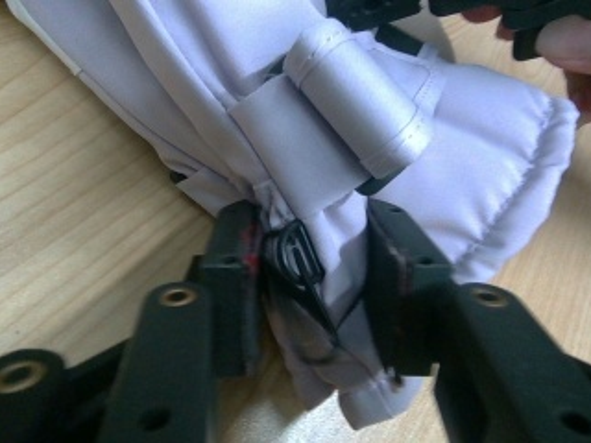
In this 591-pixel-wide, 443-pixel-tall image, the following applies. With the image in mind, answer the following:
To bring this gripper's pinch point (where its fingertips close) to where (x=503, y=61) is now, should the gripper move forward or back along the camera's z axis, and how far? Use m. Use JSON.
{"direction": "forward", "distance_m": 0.128}

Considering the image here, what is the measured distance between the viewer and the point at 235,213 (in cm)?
9.2

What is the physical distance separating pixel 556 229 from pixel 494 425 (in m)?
0.170

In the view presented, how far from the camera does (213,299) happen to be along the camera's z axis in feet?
0.229

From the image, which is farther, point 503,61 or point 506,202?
point 503,61

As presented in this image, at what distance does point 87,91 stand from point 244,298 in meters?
0.089

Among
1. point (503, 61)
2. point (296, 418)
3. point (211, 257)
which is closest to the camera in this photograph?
point (211, 257)

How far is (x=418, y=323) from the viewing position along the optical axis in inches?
3.00

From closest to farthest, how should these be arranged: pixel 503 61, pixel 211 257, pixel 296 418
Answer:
1. pixel 211 257
2. pixel 296 418
3. pixel 503 61

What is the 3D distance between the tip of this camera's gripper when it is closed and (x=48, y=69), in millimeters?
94

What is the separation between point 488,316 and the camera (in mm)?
66

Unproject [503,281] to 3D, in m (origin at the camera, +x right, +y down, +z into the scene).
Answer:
(0.081, 0.023, 0.161)

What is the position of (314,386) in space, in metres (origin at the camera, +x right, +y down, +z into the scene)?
(0.004, 0.039, 0.094)

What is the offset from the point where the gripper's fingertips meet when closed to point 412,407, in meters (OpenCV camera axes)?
(0.032, 0.047, 0.007)

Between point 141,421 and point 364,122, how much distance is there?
0.060m

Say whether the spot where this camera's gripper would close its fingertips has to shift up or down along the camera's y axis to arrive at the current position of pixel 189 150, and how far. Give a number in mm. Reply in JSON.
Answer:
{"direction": "up", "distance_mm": 25}

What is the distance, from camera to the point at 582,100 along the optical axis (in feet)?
0.513

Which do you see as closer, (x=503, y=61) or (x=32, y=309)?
(x=32, y=309)

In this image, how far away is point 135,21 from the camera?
0.082 metres

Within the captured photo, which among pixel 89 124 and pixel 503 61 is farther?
pixel 503 61

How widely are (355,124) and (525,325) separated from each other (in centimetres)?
4.4

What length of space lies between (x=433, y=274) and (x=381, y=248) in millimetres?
13

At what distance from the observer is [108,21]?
9.0 centimetres

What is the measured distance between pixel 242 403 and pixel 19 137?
9.2 cm

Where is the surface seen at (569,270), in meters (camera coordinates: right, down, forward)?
(0.120, 0.022, 0.183)

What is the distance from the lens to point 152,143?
11.1 cm

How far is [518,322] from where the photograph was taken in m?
0.065
